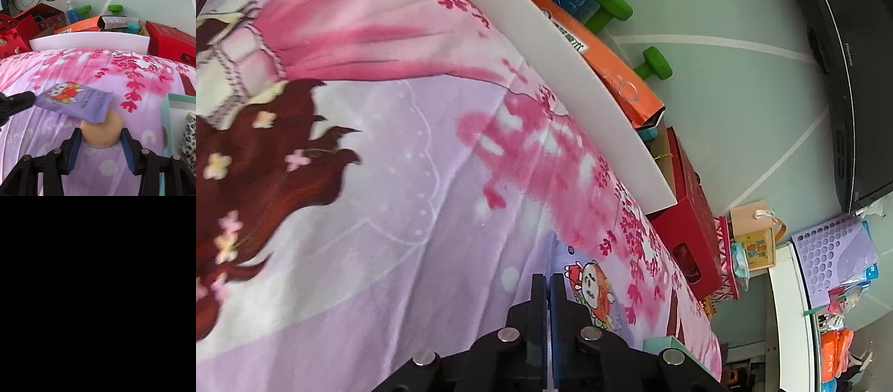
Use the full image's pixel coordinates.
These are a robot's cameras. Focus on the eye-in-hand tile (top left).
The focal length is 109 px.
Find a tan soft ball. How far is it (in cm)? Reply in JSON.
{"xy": [101, 132], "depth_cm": 11.3}
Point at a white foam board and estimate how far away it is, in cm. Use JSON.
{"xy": [89, 39], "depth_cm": 26.7}
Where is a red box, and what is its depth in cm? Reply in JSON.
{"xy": [182, 48], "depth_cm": 24.9}
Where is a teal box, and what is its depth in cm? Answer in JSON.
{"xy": [186, 99], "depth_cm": 12.4}
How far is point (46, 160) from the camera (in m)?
0.06
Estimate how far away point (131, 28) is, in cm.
36.8
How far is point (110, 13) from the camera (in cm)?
41.9
